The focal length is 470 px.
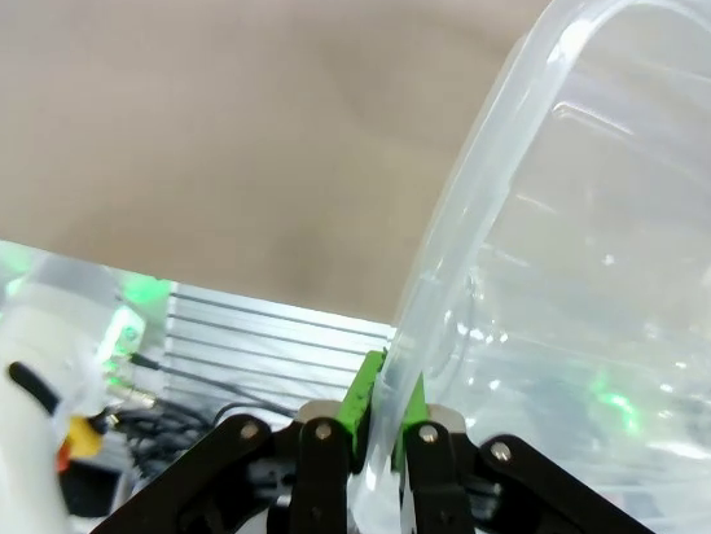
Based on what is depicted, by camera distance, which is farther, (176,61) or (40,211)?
(40,211)

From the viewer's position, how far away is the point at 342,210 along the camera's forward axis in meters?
0.324

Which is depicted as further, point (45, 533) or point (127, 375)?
point (127, 375)

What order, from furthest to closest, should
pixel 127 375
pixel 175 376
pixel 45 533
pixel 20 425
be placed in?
pixel 175 376 → pixel 127 375 → pixel 20 425 → pixel 45 533

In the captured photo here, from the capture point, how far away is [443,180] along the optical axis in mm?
319

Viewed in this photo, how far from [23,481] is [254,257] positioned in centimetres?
25.6

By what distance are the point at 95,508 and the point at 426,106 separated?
0.751m

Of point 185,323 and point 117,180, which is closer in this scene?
point 117,180

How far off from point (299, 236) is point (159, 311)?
269mm

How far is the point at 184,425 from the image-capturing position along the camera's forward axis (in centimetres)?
59.0

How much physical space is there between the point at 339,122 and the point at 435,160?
0.070 meters

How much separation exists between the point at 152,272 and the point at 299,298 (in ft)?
0.382

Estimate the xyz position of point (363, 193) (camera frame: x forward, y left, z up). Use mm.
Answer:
(320, -5, 50)

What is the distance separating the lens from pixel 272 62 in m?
0.271

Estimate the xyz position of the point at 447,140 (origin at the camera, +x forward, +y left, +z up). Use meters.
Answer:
(0.305, -0.062, 0.085)

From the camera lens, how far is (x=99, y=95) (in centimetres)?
26.7

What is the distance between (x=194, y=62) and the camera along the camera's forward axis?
0.266 meters

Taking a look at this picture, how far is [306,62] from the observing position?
0.273m

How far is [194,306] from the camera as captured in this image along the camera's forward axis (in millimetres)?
514

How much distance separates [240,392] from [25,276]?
0.996ft

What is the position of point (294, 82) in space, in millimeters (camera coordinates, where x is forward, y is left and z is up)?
(278, 38, 116)

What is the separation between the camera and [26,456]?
28.1cm

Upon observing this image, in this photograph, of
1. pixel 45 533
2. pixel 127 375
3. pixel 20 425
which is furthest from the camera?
pixel 127 375
